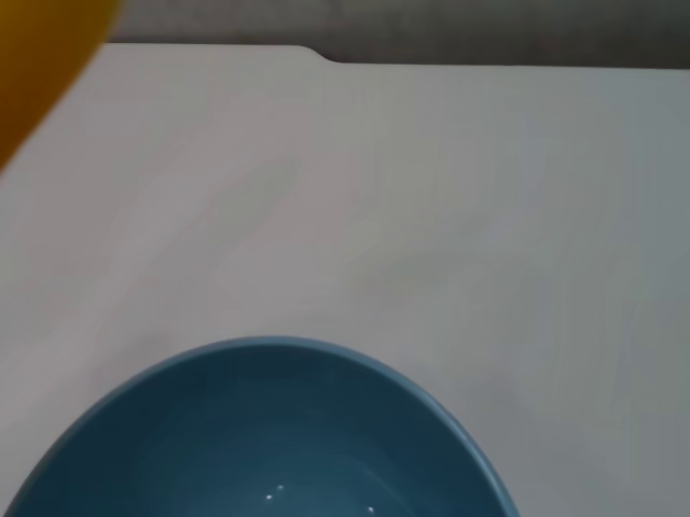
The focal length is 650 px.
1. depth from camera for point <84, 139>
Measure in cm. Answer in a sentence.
Point <84, 139> sits about 59 cm away.
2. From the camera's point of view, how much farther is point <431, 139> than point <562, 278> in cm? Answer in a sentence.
My estimate is 12 cm.
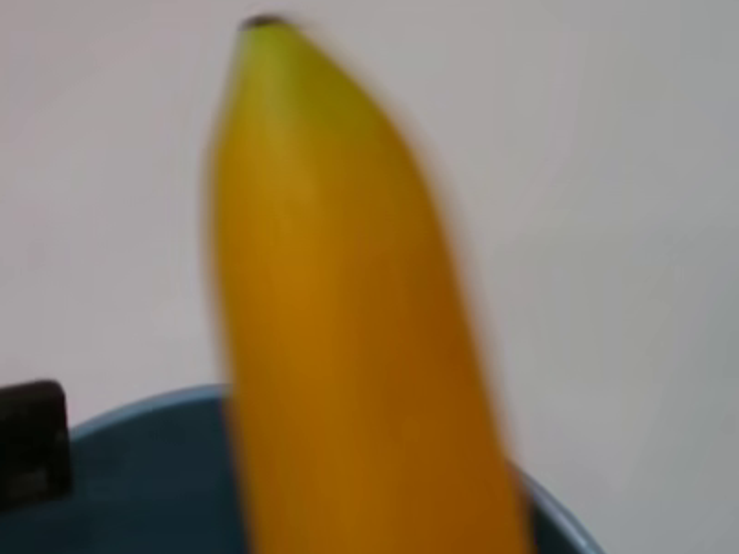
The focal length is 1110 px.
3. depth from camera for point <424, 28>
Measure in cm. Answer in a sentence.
Point <424, 28> sits about 53 cm away.
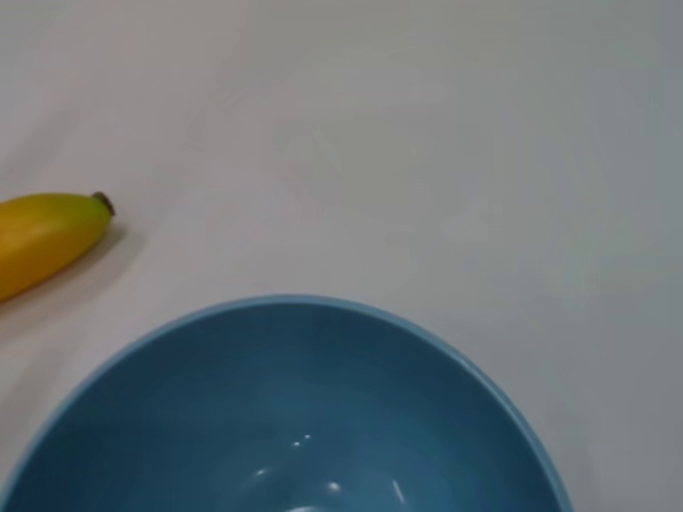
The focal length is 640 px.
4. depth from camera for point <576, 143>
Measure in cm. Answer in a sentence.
Point <576, 143> sits about 31 cm away.
